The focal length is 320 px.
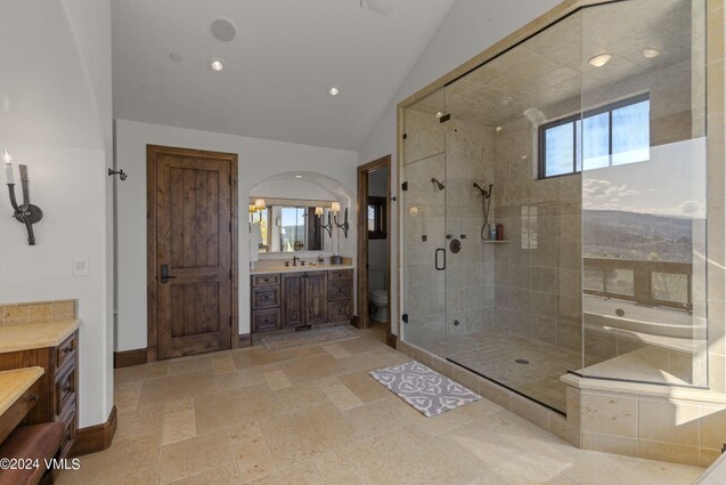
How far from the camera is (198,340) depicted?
12.6 ft

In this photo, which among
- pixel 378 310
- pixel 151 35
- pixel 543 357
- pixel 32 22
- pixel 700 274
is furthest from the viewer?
pixel 378 310

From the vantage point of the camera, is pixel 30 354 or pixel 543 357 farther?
pixel 543 357

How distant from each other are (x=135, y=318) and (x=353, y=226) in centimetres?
300

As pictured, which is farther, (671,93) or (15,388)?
(671,93)

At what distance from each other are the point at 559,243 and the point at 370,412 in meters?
2.93

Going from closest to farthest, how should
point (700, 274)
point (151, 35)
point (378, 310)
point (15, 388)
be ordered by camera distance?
point (15, 388)
point (700, 274)
point (151, 35)
point (378, 310)

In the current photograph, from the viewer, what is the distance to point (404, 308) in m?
3.94

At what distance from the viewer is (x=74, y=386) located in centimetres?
208

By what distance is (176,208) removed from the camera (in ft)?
12.2

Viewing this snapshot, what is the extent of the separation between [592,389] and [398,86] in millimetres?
3544

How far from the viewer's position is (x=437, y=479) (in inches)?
73.4

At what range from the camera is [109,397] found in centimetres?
231

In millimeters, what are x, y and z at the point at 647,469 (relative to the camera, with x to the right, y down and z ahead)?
(1696, 1351, 1924)

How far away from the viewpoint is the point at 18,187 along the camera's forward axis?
78.6 inches

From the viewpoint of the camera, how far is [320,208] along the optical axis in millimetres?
5311

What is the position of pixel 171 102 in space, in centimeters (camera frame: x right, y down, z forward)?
(-202, -148, 340)

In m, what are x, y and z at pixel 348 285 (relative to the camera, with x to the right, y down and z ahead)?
(-0.23, 0.67, 5.01)

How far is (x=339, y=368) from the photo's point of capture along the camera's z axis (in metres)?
3.44

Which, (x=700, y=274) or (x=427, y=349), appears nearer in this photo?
(x=700, y=274)

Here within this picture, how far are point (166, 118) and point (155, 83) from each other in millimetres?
452

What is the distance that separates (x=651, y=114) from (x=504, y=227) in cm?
217

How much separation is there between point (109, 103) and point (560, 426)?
4031 millimetres
